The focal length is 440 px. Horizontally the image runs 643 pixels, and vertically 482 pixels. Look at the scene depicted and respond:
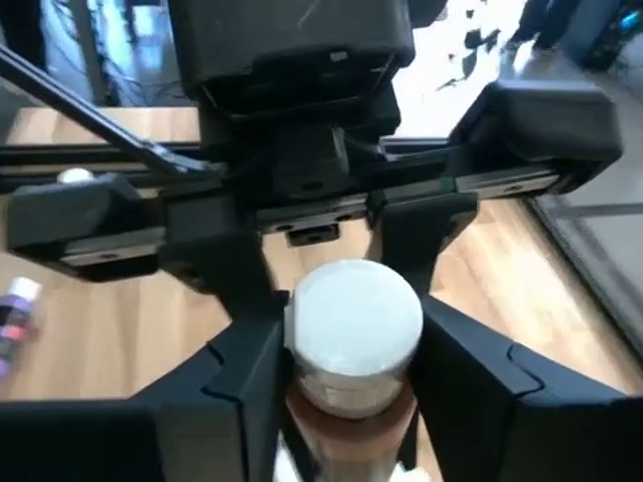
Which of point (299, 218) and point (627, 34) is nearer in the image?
point (299, 218)

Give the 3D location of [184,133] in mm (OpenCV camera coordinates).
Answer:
(-204, -160, 643)

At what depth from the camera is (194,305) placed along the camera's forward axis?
0.468 m

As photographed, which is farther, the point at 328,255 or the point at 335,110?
the point at 328,255

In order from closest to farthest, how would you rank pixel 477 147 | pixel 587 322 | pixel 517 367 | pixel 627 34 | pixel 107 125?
pixel 517 367, pixel 477 147, pixel 107 125, pixel 587 322, pixel 627 34

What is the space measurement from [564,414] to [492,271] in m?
0.548

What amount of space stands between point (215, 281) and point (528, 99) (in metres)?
0.107

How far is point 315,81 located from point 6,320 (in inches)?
16.79

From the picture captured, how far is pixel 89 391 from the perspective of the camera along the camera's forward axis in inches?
15.55

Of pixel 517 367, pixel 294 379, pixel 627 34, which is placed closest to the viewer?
pixel 517 367

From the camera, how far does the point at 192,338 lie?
44.4 centimetres

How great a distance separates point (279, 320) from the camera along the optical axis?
0.284ft

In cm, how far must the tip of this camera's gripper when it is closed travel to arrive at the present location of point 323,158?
4.5

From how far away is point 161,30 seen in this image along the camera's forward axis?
7.842ft

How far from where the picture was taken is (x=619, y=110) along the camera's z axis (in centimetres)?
276.6

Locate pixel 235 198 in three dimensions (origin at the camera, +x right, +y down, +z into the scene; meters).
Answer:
(-0.026, -0.013, 0.132)

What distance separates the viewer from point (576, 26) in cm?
303.2

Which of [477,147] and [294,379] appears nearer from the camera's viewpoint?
[294,379]

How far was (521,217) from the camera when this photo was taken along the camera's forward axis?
641 millimetres

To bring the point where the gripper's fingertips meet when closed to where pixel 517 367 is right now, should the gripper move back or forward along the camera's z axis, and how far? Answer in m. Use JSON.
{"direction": "back", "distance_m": 0.042}

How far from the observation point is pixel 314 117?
0.421 feet

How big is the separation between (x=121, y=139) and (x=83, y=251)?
42.7cm

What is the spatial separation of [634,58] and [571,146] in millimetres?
3899

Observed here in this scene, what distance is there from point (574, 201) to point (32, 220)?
2.346m

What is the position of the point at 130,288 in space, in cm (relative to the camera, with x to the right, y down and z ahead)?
(-20.7, 5.1, 47.0)

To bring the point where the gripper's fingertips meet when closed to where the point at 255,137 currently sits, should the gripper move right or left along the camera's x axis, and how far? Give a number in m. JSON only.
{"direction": "left", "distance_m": 0.029}

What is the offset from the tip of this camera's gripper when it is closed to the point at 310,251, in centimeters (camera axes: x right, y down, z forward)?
(-2.3, -0.5, 43.3)
